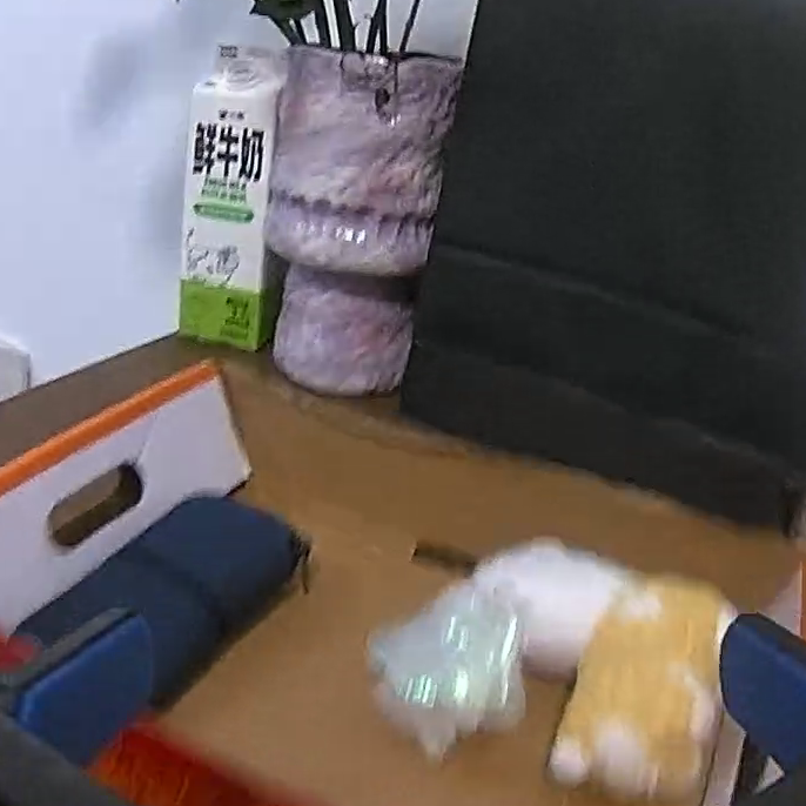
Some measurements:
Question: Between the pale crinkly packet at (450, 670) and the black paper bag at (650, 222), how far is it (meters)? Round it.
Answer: Approx. 0.29 m.

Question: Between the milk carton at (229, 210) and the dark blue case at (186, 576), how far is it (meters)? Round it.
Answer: Approx. 0.36 m.

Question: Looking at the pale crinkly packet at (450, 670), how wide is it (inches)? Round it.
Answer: Approx. 2 in.

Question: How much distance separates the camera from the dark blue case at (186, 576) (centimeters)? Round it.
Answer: Approx. 36 cm.

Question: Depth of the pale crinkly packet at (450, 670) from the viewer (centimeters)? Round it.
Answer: Approx. 31 cm.

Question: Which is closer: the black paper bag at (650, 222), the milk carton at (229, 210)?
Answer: The black paper bag.

